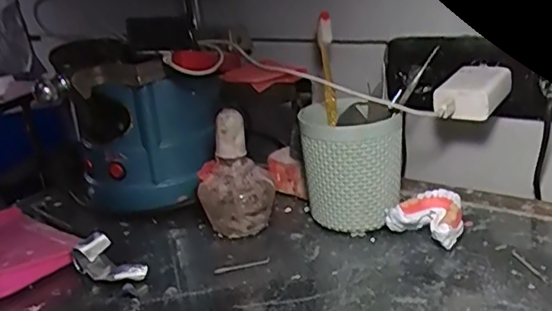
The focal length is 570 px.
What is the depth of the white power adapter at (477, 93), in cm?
54.9
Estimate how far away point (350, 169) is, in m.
0.50
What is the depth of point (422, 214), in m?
0.50
